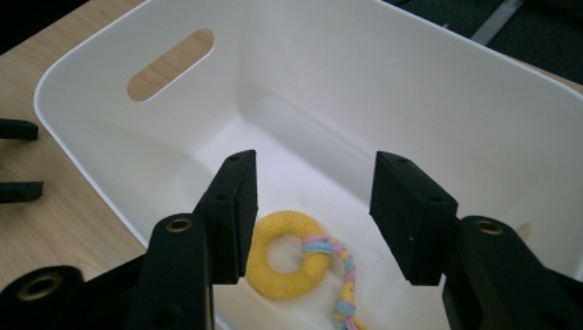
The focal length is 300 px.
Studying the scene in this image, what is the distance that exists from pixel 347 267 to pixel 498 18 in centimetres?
147.1

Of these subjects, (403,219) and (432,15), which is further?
(432,15)

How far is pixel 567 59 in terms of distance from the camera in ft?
3.786

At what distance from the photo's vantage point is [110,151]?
0.690ft

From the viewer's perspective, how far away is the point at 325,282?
242 mm

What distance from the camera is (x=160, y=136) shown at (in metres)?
0.254

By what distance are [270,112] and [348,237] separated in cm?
14.9

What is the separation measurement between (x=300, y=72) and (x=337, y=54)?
0.165 feet

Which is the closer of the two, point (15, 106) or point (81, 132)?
point (81, 132)

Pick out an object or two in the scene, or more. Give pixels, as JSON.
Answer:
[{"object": "pastel braided rope", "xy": [347, 294]}, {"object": "yellow ring toy", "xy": [286, 253]}]

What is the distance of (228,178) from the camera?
8.6cm

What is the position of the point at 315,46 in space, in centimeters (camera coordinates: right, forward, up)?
(2.0, 23.7, 9.4)

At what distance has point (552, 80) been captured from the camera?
0.484ft

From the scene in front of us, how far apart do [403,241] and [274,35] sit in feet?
0.719

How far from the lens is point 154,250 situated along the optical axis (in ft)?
0.200

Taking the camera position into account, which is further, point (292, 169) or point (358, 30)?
point (292, 169)

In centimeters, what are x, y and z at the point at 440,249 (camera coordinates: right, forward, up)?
(3.8, 7.5, -2.1)

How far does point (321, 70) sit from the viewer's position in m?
0.255
